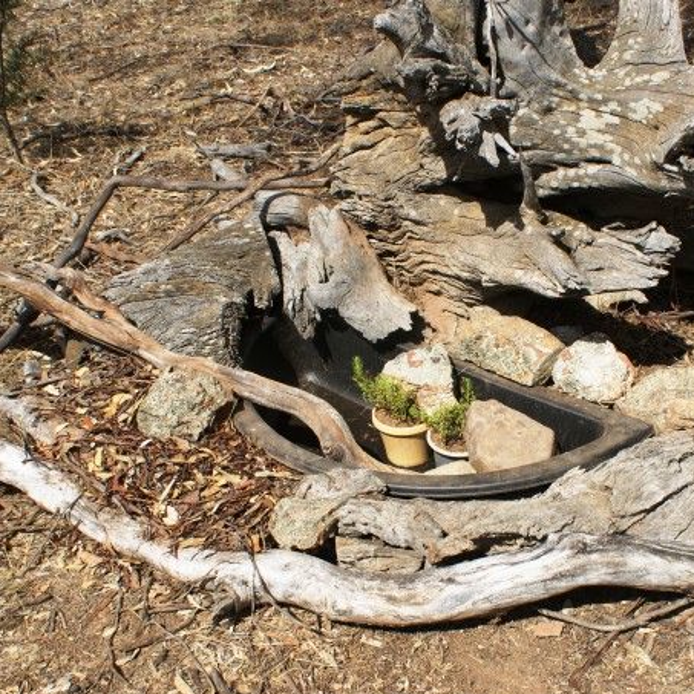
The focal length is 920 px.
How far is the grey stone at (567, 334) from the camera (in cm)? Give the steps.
Endpoints: (550, 332), (585, 332)
Actual size ≈ 16.2 cm
Size in the image = 585 - 550 = 35 px
Distance = focal length × actual size / size in the image = 920 × 16.2 / 35 = 425.8 cm
